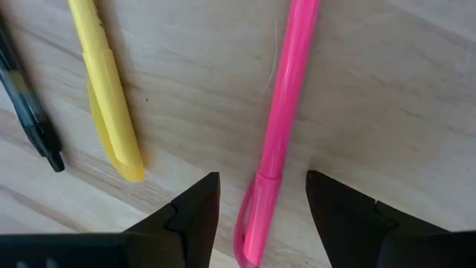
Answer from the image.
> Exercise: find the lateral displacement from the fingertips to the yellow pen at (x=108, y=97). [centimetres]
It's 7.0 centimetres left.
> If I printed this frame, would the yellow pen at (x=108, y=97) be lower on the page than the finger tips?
No.
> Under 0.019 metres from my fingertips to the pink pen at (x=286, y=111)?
No.
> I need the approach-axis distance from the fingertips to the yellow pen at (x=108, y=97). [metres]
0.011 metres ahead.
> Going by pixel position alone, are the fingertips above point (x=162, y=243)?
Yes.
